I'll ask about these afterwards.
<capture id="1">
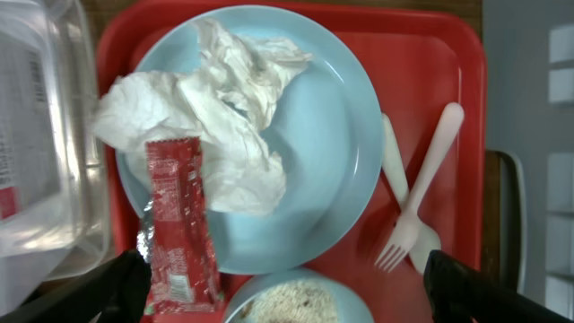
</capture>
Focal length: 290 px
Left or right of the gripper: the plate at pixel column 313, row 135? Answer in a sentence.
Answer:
To reach the plate at pixel column 313, row 135, the hand has to go right.
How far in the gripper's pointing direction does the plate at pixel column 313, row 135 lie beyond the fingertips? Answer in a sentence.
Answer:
Looking down the gripper's axis, the fingertips are behind the plate at pixel column 313, row 135 by 142 millimetres.
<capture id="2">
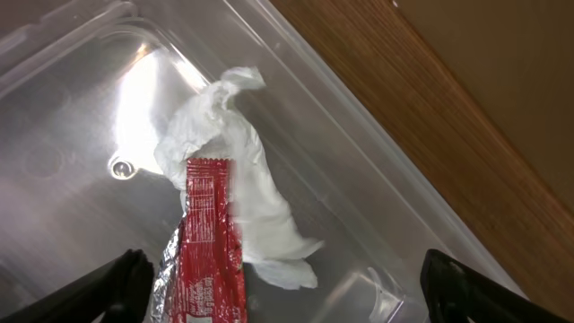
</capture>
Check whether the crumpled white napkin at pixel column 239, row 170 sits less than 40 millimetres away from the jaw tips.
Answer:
no
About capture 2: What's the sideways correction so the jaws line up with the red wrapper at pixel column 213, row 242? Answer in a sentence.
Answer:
In the left-right direction, the red wrapper at pixel column 213, row 242 is displaced from the claw by 41 millimetres to the left.
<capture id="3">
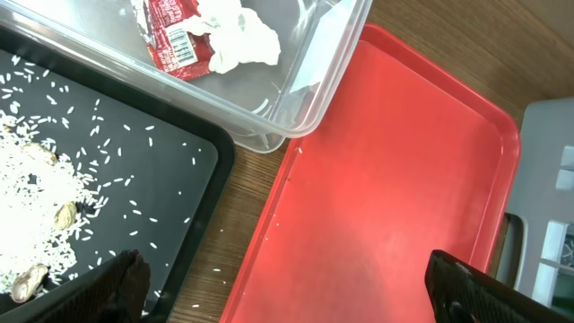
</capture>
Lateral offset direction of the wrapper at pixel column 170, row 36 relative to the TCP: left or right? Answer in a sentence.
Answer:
In the photo, the wrapper at pixel column 170, row 36 is found to the left of the gripper.
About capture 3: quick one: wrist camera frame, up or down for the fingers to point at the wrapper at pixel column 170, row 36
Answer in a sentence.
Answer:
In the wrist camera image, pointing straight at the wrapper at pixel column 170, row 36 requires the gripper to move up.
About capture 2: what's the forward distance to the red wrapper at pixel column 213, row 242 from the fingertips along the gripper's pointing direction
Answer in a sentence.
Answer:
Measured along the approach axis, the fingertips are short of the red wrapper at pixel column 213, row 242 by 57 millimetres.
